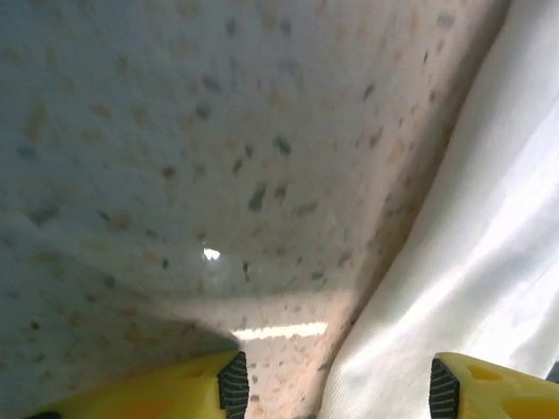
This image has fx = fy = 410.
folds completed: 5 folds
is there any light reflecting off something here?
yes, there is
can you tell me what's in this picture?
a close-up of a speckled surface with white fabric along the right side and the yellow gripper fingers showing at the bottom.
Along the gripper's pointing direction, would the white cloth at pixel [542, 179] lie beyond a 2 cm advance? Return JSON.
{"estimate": true}
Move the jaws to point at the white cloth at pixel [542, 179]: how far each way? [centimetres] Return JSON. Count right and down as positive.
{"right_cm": 5.5, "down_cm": -3.3}
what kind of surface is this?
a shiny speckled stone-like surface
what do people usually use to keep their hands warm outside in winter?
gloves or mittens
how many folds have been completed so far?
5 folds
